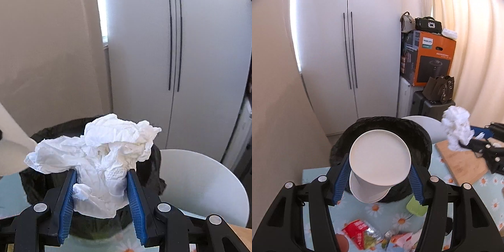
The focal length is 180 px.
Q: what depth is the crumpled white tissue @ [99, 149] at
A: Roughly 11.9 centimeters
Q: how far away is the paper cup @ [13, 150] from the camera in this shot
A: Roughly 17.9 centimeters
Q: How much deeper does point [241, 139] sit in the image than point [119, 134]?
A: Roughly 86.3 centimeters
Q: How far off is the white chair @ [199, 186] from whoever took this picture?
A: Roughly 44.2 centimeters
Q: Find the depth of point [161, 100].
A: Roughly 128.4 centimeters
Q: depth of point [25, 219]
A: Roughly 5.9 centimeters
Q: Tell me how far into the scene point [182, 20] sits, measured from the camera.
A: Roughly 89.7 centimeters
